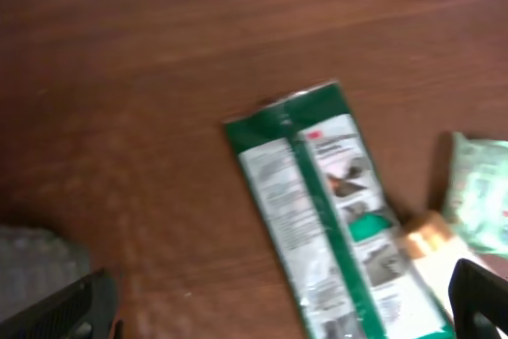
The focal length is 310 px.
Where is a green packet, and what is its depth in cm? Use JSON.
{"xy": [365, 302], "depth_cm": 31.9}
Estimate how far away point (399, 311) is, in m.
0.317
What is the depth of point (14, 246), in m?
0.251
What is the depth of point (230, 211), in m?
0.355
